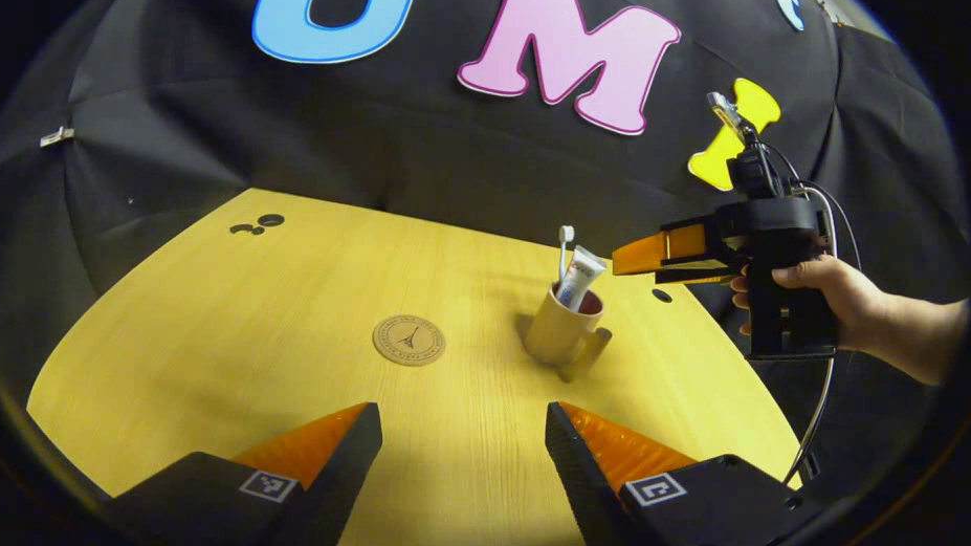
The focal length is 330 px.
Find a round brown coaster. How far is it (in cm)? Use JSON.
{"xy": [409, 340], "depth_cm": 38.3}
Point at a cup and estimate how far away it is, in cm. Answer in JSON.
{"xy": [563, 332], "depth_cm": 38.3}
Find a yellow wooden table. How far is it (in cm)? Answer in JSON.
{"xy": [239, 348], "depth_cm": 29.0}
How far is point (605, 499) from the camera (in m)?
0.068
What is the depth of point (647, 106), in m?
0.502
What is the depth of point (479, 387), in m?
0.344
